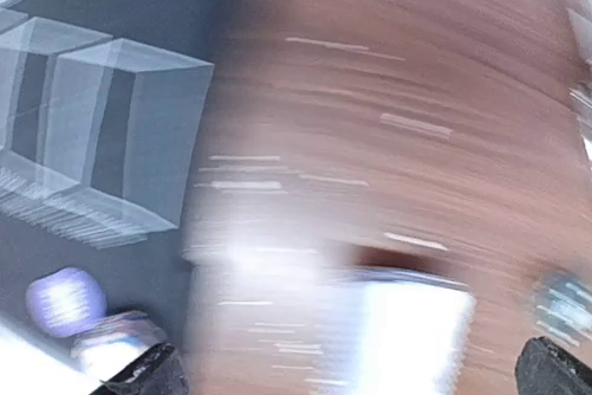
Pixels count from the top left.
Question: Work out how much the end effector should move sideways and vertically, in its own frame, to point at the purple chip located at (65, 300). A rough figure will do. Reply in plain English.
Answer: In the gripper's own frame, pointing the fingers straight at the purple chip located at (65, 300) calls for a shift of 20 cm to the left and 9 cm down.

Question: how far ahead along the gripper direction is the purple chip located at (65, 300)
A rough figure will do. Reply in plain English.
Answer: For the fingertips to be even with the purple chip located at (65, 300), the arm must advance 10 cm.

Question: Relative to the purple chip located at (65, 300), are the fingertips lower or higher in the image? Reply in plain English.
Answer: The fingertips are lower in the image.

